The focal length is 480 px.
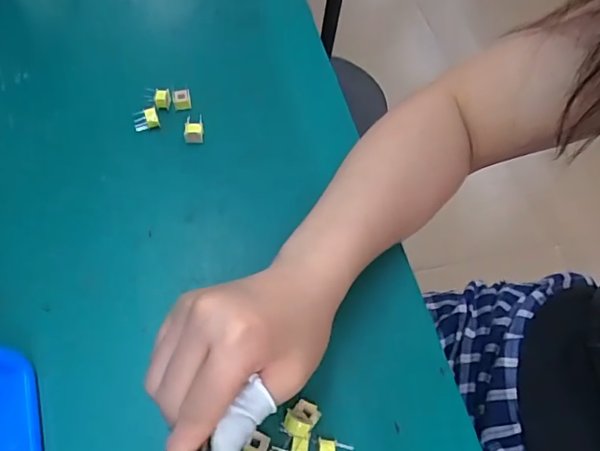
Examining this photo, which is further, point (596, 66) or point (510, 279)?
point (510, 279)

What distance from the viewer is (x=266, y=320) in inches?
9.03

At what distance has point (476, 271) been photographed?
145.6cm

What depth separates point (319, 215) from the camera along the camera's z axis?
321mm

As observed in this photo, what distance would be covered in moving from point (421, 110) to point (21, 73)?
39.0 centimetres

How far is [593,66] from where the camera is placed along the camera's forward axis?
304 mm

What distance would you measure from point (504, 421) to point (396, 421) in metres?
0.13

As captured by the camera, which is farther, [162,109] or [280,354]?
[162,109]

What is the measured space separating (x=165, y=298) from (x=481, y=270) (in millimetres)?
1255

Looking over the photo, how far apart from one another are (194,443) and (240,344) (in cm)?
5.3

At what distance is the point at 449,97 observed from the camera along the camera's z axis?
0.40m

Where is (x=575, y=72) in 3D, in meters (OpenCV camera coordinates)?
(0.155, -0.087, 0.316)

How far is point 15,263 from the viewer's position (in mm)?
360

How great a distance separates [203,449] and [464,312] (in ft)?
1.17

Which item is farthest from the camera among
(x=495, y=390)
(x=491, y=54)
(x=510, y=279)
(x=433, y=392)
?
(x=510, y=279)

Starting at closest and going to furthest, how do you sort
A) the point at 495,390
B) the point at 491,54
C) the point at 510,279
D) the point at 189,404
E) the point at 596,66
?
the point at 189,404 < the point at 596,66 < the point at 491,54 < the point at 495,390 < the point at 510,279

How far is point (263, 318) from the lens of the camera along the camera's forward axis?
0.23 m

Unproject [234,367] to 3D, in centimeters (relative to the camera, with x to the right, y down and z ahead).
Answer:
(-3.2, 6.7, 22.0)

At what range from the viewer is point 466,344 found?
48.6cm

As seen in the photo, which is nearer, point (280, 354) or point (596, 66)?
point (280, 354)

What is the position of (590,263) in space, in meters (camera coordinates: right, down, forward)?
(0.774, 0.111, 1.467)

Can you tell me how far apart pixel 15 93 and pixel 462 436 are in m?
0.49

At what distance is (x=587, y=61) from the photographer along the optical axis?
1.004 ft
